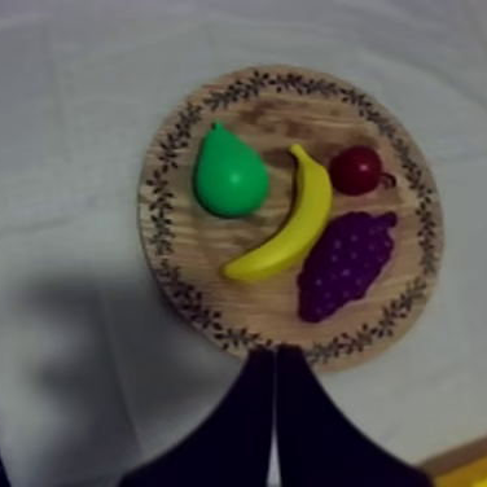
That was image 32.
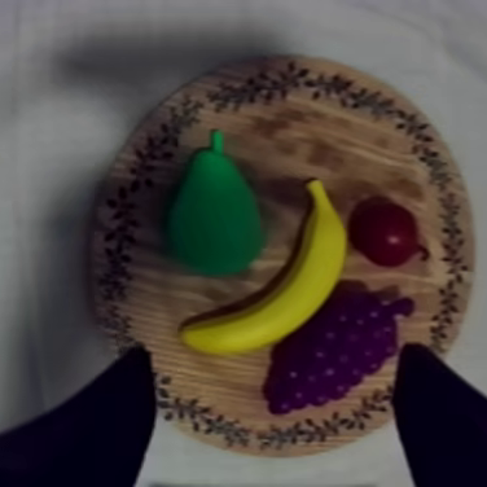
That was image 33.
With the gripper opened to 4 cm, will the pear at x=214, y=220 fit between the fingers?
No
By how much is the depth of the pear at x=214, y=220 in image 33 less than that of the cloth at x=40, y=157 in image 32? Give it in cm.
9.7 cm
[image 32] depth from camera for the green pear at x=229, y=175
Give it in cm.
Approx. 41.3 cm
